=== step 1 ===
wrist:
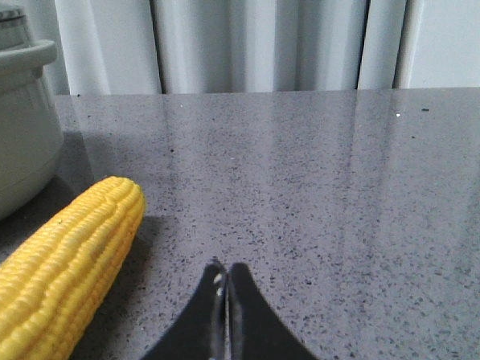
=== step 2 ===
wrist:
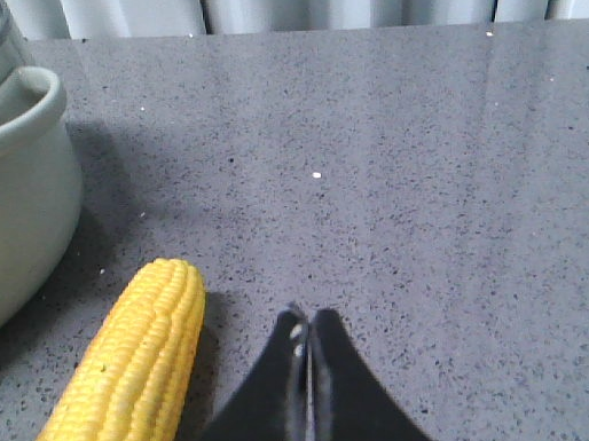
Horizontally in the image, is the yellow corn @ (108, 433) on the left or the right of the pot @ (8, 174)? right
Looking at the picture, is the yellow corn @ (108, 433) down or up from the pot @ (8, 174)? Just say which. down
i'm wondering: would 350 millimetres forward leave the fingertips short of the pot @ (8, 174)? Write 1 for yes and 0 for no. 0
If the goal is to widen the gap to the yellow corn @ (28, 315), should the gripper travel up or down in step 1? up
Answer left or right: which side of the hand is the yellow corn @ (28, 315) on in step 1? left
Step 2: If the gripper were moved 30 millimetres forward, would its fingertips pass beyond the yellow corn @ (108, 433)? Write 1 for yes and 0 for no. 0
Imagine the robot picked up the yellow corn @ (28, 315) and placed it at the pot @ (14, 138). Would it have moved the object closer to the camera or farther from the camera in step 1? farther
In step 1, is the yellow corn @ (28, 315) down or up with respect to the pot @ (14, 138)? down
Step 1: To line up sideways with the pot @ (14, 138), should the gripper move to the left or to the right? left
